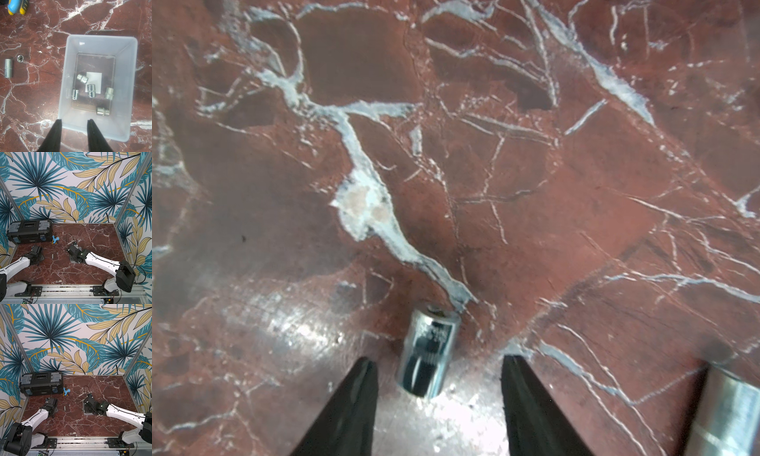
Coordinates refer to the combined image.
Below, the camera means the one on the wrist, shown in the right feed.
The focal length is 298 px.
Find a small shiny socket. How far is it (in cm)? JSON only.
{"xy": [428, 352], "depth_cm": 10.2}
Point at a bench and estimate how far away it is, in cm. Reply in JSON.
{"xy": [612, 155], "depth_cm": 12.3}
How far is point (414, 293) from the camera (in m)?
0.12
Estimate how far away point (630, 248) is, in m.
0.12
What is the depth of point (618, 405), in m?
0.12
